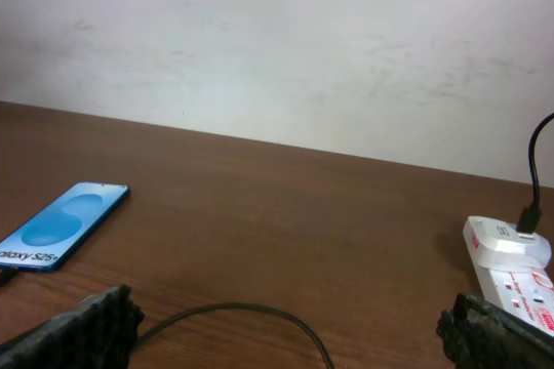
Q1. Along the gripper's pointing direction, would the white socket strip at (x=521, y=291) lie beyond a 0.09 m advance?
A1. Yes

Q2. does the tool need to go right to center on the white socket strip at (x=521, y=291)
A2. Yes

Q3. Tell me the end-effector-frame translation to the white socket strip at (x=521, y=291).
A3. Right by 0.213 m / down by 0.151 m / forward by 0.171 m

